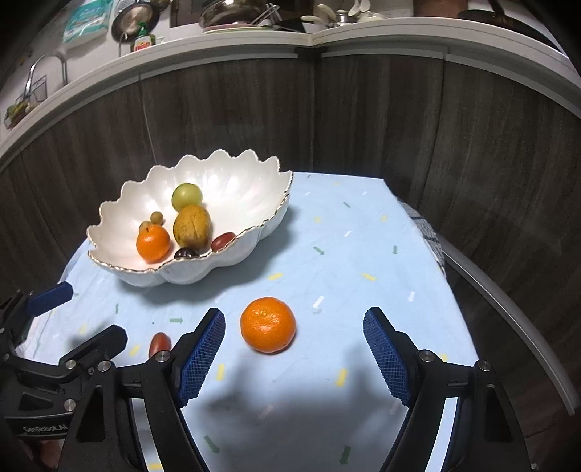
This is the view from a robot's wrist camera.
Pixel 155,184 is 5.2 cm above the table.
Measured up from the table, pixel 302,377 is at 0.0 cm.
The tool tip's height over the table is 6.1 cm.
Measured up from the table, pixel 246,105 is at 13.3 cm.
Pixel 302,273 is 0.0 cm above the table.
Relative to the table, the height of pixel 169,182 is 4.6 cm.
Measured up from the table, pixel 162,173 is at 6.4 cm.
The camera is 17.4 cm above the table.
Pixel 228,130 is 7.7 cm above the table.
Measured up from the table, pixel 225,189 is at 1.8 cm.
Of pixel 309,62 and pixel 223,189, pixel 309,62 is higher.
